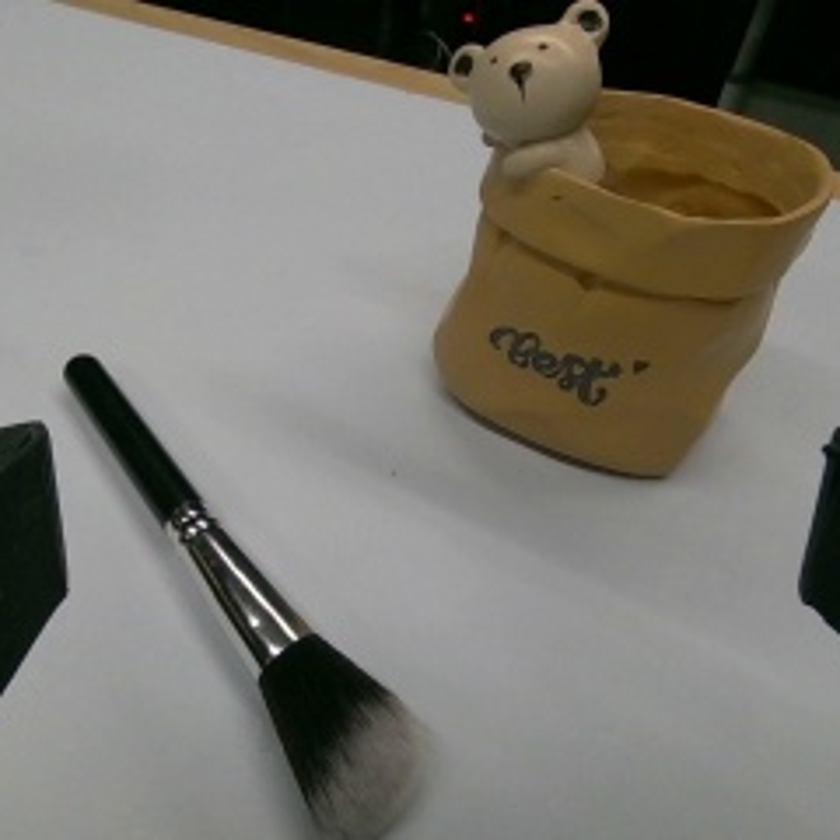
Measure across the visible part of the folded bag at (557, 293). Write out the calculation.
True size: about 9.7 cm
Edges: (493, 423), (657, 95)
Size in pixels = sqrt((657 - 493)^2 + (423 - 95)^2) = 367 px
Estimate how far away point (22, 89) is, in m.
0.406
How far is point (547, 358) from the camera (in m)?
0.187
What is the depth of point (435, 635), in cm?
16.7
